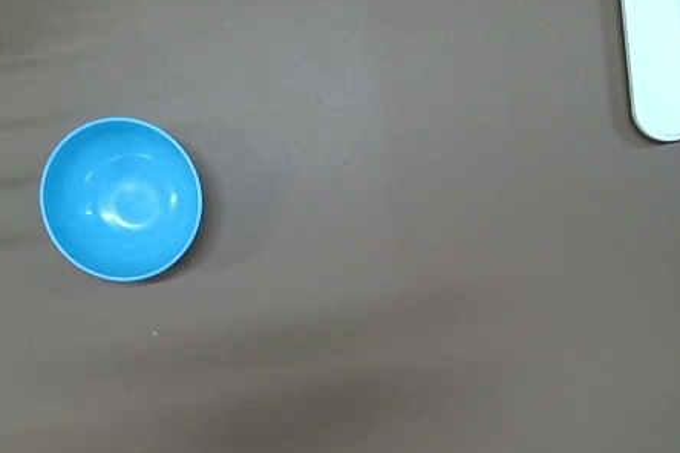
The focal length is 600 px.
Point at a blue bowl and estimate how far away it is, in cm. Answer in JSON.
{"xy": [120, 187], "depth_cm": 52.2}
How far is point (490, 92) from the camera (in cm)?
52.8
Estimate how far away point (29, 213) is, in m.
0.539
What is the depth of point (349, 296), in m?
0.553
